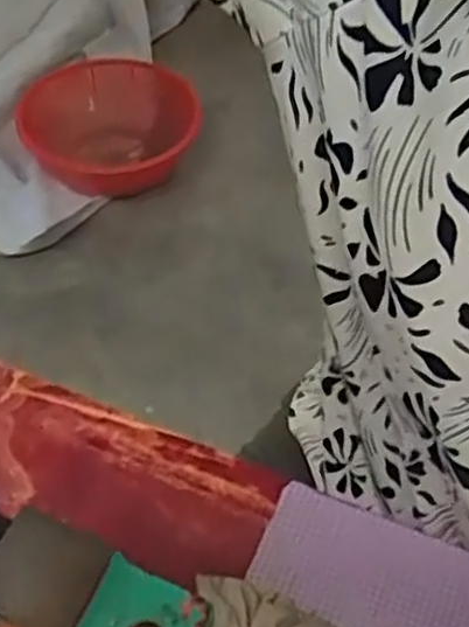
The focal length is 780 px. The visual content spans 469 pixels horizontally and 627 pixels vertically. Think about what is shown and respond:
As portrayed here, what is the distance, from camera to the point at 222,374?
1.345m

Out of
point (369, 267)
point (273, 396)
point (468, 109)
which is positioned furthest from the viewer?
point (273, 396)

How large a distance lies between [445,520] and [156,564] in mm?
150

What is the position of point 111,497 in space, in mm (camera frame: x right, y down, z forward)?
(-65, 98, 414)

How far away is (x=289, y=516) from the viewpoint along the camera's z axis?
402 mm

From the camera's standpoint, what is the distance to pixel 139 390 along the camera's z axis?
1.319 m

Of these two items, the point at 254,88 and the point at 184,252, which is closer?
the point at 184,252

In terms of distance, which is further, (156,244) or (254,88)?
(254,88)

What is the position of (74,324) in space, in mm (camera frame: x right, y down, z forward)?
(-289, 19, 1389)

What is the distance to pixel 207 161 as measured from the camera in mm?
1669

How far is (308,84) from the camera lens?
1.038 feet

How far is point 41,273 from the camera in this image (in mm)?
1476

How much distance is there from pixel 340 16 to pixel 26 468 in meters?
0.282

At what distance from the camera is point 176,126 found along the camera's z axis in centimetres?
172.1

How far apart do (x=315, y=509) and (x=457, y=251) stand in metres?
0.183

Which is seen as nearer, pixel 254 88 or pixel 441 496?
pixel 441 496

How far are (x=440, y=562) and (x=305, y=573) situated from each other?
6.9 centimetres

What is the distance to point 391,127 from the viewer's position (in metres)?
0.262

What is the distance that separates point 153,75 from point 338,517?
1.475 m

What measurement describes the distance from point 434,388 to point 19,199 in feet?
4.722

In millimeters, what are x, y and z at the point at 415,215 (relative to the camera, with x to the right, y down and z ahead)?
(63, -34, 273)

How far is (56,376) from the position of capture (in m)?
1.299

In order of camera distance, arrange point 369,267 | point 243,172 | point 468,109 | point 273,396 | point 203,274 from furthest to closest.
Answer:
1. point 243,172
2. point 203,274
3. point 273,396
4. point 369,267
5. point 468,109
